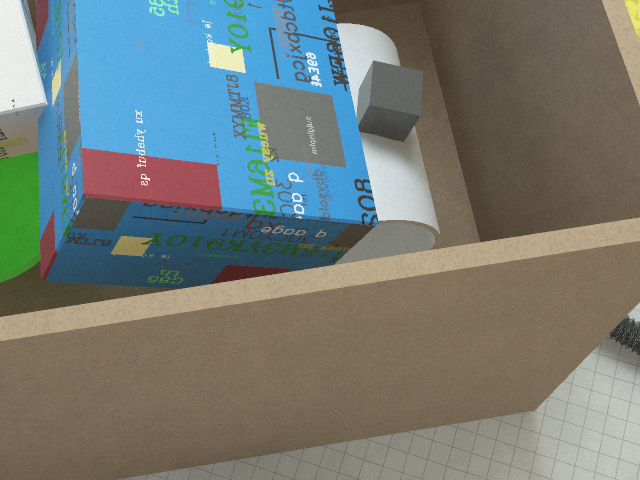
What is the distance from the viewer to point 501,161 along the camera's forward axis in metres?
0.396

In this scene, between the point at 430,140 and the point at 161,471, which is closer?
the point at 161,471

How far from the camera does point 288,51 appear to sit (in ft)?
0.950

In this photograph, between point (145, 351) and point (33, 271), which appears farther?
point (33, 271)

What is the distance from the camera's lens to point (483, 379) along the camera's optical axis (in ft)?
1.138

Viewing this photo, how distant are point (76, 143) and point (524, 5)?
182 millimetres

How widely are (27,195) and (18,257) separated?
1.33 inches

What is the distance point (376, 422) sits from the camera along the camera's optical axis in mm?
393

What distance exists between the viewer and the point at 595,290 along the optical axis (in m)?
0.260

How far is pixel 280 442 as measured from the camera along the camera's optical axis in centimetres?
40.0

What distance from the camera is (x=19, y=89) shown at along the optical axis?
281mm

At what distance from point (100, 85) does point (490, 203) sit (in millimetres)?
234

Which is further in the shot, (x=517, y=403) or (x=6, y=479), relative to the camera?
(x=517, y=403)

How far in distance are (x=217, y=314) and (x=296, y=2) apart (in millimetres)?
129

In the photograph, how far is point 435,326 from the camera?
268 millimetres

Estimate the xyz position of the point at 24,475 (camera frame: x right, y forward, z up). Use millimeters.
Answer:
(-129, 376, -102)

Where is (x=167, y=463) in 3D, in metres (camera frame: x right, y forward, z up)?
(-0.071, 0.403, -0.104)
